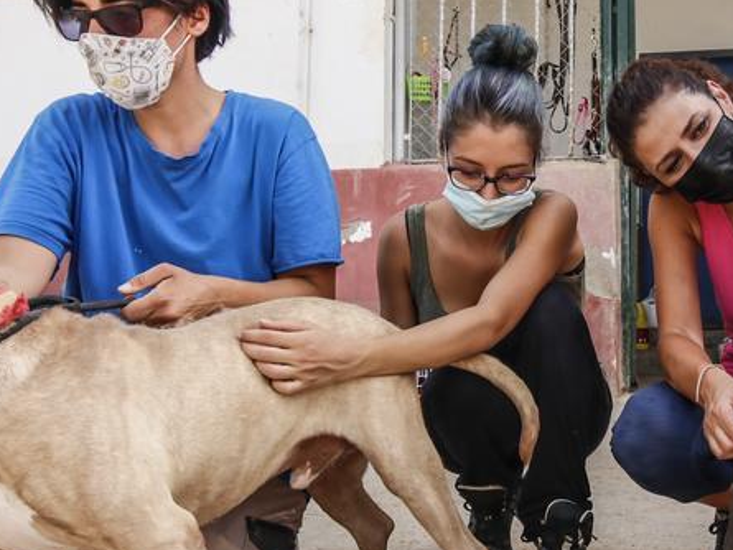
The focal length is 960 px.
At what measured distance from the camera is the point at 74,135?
2494 mm

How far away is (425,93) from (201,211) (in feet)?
14.1

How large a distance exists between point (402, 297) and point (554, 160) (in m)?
3.65

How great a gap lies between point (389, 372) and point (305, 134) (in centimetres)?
72

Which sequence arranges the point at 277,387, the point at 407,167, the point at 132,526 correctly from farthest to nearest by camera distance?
1. the point at 407,167
2. the point at 277,387
3. the point at 132,526

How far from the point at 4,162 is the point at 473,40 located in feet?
17.5

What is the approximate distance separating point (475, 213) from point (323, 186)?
1.26ft

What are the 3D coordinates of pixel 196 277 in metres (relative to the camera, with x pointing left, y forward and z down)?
(0.36, 2.27, 0.01)

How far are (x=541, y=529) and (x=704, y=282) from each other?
197cm

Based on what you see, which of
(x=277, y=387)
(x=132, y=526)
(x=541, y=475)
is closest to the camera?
(x=132, y=526)

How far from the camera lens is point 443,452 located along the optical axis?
8.98ft

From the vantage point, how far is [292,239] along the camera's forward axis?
2.44 meters

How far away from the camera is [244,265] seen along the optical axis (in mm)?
2466

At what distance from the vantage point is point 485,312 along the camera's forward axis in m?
2.31

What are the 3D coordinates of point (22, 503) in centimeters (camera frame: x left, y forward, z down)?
(56, 178, 39)

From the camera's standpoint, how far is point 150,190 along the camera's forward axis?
2.48 metres

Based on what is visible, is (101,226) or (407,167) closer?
(101,226)

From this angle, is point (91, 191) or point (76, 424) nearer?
point (76, 424)

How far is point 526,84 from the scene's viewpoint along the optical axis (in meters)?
2.54

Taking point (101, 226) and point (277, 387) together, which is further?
point (101, 226)

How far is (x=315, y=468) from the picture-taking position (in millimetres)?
2303

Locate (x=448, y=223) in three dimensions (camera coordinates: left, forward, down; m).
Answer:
(-0.24, 2.75, -0.14)

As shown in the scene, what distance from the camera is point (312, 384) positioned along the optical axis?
208 centimetres
